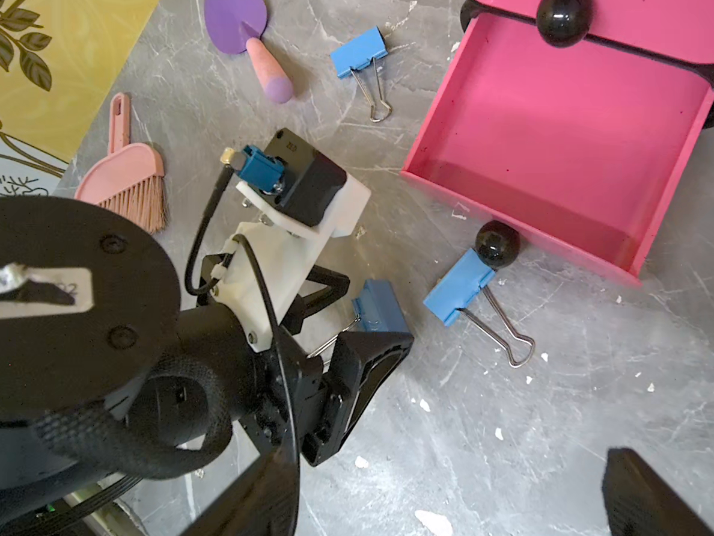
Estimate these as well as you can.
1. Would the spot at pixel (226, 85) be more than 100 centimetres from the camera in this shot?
no
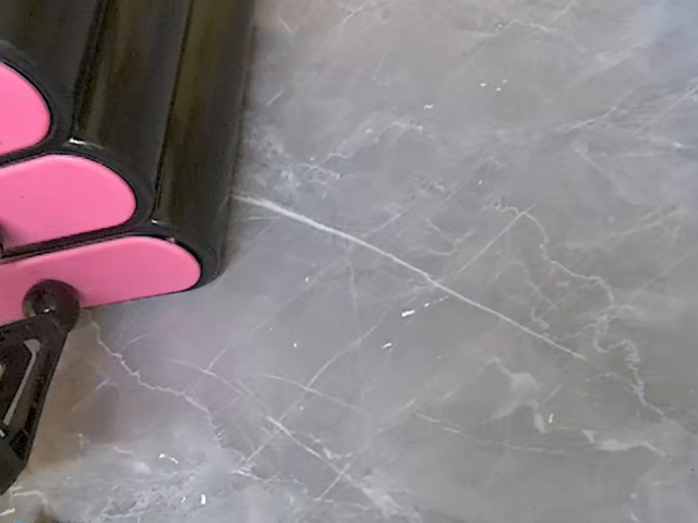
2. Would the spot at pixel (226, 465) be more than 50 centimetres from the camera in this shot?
no
